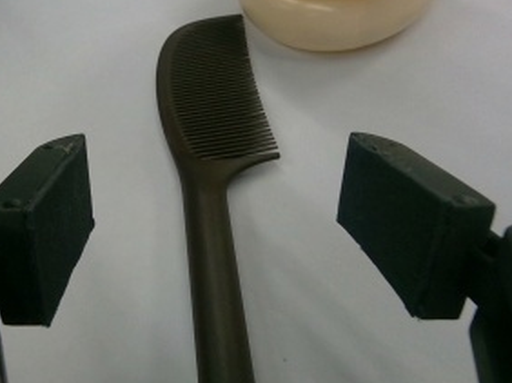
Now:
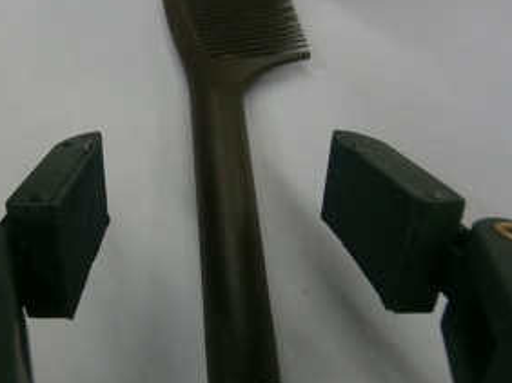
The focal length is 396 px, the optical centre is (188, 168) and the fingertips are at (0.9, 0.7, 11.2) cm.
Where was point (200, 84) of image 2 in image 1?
[190, 181]
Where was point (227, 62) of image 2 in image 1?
[211, 164]
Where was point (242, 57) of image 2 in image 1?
[223, 158]
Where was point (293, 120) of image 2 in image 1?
[269, 210]
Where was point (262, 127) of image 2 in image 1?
[243, 217]
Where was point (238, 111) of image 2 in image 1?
[223, 204]
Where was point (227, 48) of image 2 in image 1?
[211, 150]
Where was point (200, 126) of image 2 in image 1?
[191, 218]
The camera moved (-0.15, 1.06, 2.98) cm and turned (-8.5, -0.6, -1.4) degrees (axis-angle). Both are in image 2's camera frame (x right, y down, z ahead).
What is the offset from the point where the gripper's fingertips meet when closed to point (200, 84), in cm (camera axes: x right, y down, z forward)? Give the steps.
In image 1: (190, 181)
Lens distortion: small
With the camera's turn undone = (190, 181) rotated by (8.5, 0.6, 1.4) degrees = (195, 122)
Disparity in y = 122 - 84 = 38 px
Pixels from centre = 122 - 168 = -46 px
Depth = (focal length * move down - pixels from centre * move ahead) / disparity = (396 * 1.06 - (-46) * 2.98) / 38 = (419.76 - (-137.08)) / 38 = 556.84 / 38 = 14.7 cm
Right of the camera = (x - centre x) * depth / focal length = (200 - 188) * 14.7 / 396 = 0.4 cm
Down from the camera = (y - centre y) * depth / focal length = (84 - 168) * 14.7 / 396 = -3.1 cm
Offset = (right, down, depth) - fingertips = (0.4, -3.1, 14.7) - (0.9, 0.7, 11.2) = (-0.5, -3.8, 3.5) cm
Between the fingers? no
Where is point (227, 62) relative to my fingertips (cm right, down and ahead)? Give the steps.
In image 1: (211, 164)
Lens distortion: small
With the camera's turn undone = (211, 164) rotated by (8.5, 0.6, 1.4) degrees = (216, 105)
Disparity in y = 105 - 62 = 43 px
Pixels from centre = 105 - 168 = -63 px
Depth = (focal length * move down - pixels from centre * move ahead) / disparity = (396 * 1.06 - (-63) * 2.98) / 43 = (419.76 - (-187.74)) / 43 = 607.5 / 43 = 14.1 cm
Right of the camera = (x - centre x) * depth / focal length = (227 - 188) * 14.1 / 396 = 1.4 cm
Down from the camera = (y - centre y) * depth / focal length = (62 - 168) * 14.1 / 396 = -3.8 cm
Offset = (right, down, depth) - fingertips = (1.4, -3.8, 14.1) - (0.9, 0.7, 11.2) = (0.5, -4.5, 2.9) cm
Between the fingers? no
